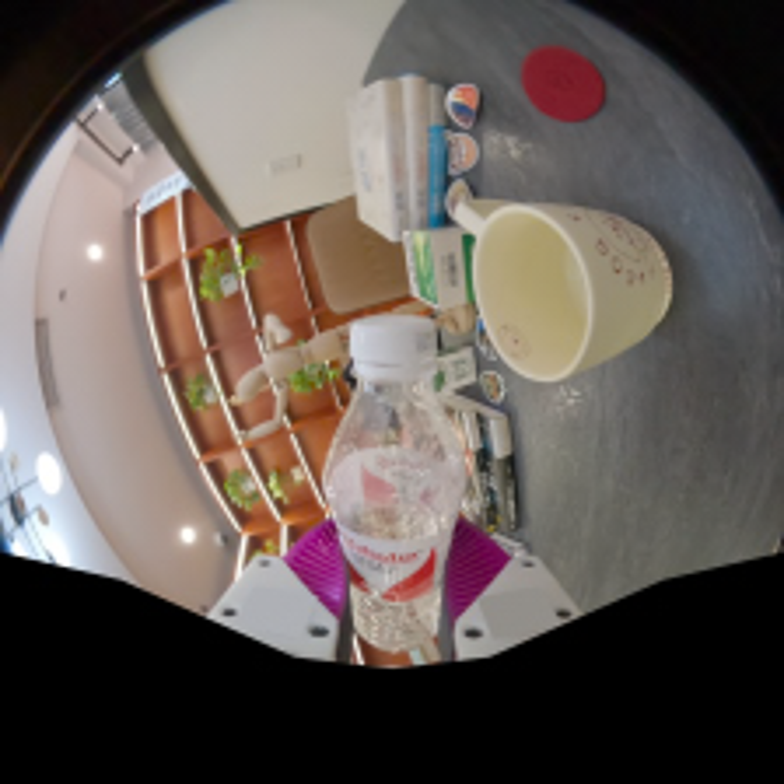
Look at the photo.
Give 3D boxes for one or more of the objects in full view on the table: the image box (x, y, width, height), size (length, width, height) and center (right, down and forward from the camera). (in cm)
- cream mug: [455, 200, 217, 182]; [10.8, 8.7, 11.3]; [11.2, -6.8, 14.6] cm

